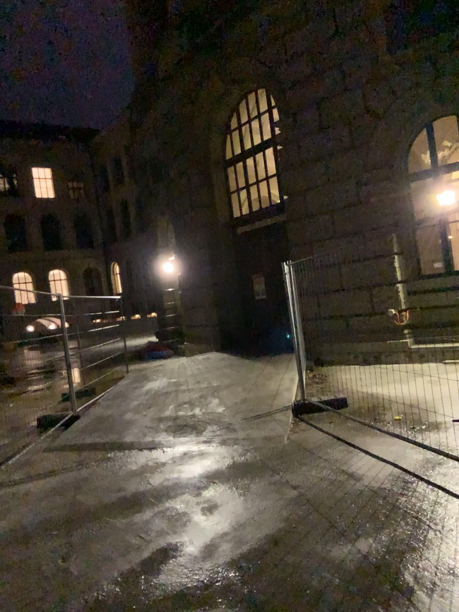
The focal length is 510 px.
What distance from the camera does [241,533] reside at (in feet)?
10.5

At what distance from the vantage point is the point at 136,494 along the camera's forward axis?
13.4 feet

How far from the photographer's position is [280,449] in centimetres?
488

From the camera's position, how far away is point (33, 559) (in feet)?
10.4

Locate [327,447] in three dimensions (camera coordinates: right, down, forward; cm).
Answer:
(92, 138, 475)

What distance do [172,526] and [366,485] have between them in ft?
4.70

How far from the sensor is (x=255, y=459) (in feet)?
15.3

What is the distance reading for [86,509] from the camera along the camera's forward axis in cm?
392

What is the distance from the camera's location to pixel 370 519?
321cm

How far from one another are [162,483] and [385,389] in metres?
2.14

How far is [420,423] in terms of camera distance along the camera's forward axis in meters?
4.28

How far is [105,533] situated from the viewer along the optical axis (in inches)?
136

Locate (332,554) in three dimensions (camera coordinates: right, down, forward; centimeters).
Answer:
(58, 142, 283)

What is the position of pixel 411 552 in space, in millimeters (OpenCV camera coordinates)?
(998, 1381, 2785)
